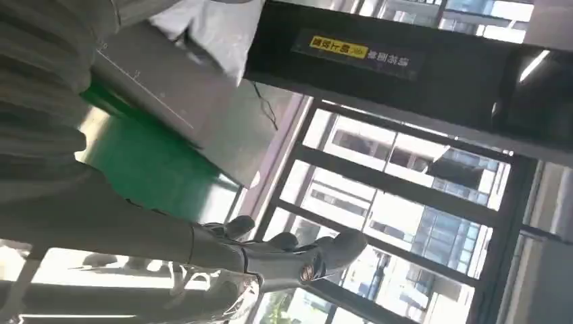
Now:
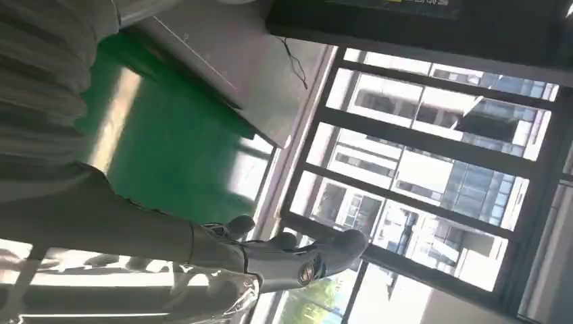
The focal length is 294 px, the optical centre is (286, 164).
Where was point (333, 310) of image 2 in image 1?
out of view
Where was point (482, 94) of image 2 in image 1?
[449, 144]
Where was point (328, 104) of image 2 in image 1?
[305, 142]
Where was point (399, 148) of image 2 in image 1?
[372, 189]
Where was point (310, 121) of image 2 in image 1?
[286, 157]
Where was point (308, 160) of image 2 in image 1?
[282, 196]
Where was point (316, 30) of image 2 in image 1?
[282, 77]
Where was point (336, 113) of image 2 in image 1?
[313, 152]
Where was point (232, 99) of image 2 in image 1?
[192, 139]
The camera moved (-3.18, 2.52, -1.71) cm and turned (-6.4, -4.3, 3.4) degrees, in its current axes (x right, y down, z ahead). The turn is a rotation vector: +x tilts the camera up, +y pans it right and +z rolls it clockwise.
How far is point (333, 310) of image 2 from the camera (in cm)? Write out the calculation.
Match in image 1: out of view, so can't triangulate
Estimated depth ≈ 256.4 cm
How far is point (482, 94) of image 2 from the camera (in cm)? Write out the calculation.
Match in image 1: (449, 144)
Lens distortion: small
Without the rotation = (449, 144) rotated by (6.4, 4.3, -3.4) degrees = (480, 98)
Parallax in y = 98 − 94 = 4 px, too small to triangulate
Estimated depth ≈ 262.4 cm
